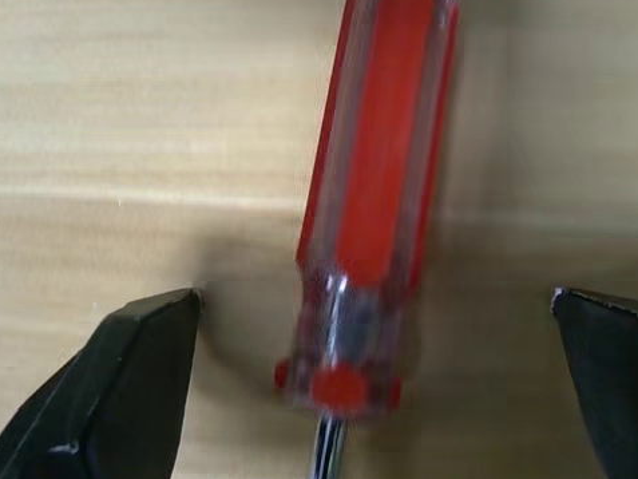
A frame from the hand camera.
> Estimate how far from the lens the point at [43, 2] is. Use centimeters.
Roughly 13.4 centimeters from the viewpoint.
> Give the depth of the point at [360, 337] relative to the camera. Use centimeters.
I'd say 8.7 centimeters.
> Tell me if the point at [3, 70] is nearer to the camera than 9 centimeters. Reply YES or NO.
NO.
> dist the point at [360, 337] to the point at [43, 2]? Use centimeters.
I get 11.7 centimeters.
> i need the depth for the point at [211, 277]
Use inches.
It's 4.4 inches away.
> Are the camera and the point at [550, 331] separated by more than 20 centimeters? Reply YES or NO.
NO.
